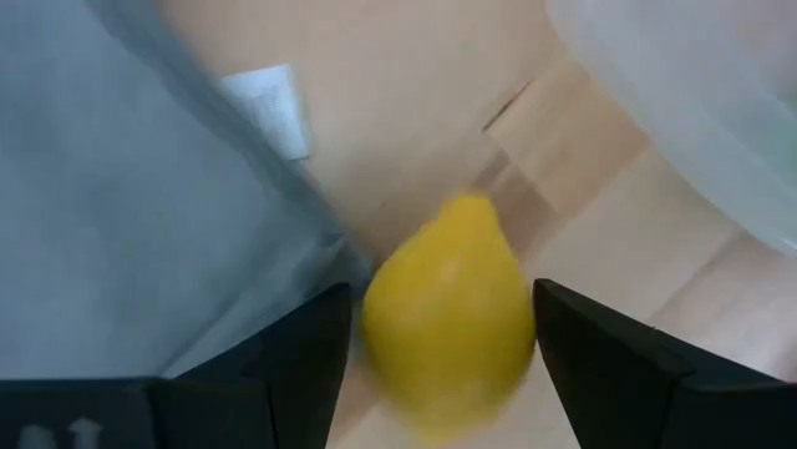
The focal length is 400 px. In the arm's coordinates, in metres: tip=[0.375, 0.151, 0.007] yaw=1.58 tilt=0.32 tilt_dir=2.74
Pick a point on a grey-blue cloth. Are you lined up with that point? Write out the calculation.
Grey-blue cloth: pixel (172, 238)
Spot straight below the gripper: (439, 299)
Error right in the image ~ -0.068 m
Error up in the image ~ 0.018 m
Image right, in the arm's axes = (cos(yaw), sin(yaw)) = (cos(1.58), sin(1.58)) = (-0.009, 1.000)
Image up, in the arm's axes = (-sin(yaw), cos(yaw)) = (-1.000, -0.009)
Move = error right * image right + error up * image up = -0.068 * (-0.009, 1.000) + 0.018 * (-1.000, -0.009) = (-0.017, -0.068) m
Target = tip + move = (0.375, 0.151) + (-0.017, -0.068) = (0.358, 0.083) m
Distance to move = sqrt((-0.017)**2 + (-0.068)**2) = 0.070 m
Lined up (within 0.02 m)? 0.070 >= 0.02, so no
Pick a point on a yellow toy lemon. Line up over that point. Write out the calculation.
Yellow toy lemon: pixel (446, 309)
Spot straight below the gripper: (439, 299)
Error right in the image ~ -0.004 m
Error up in the image ~ 0.003 m
Image right, in the arm's axes = (cos(yaw), sin(yaw)) = (cos(1.58), sin(1.58)) = (-0.009, 1.000)
Image up, in the arm's axes = (-sin(yaw), cos(yaw)) = (-1.000, -0.009)
Move = error right * image right + error up * image up = -0.004 * (-0.009, 1.000) + 0.003 * (-1.000, -0.009) = (-0.003, -0.004) m
Target = tip + move = (0.375, 0.151) + (-0.003, -0.004) = (0.372, 0.147) m
Distance to move = sqrt((-0.003)**2 + (-0.004)**2) = 0.005 m
Lined up before moving (within 0.02 m)? 0.005 < 0.02, so yes
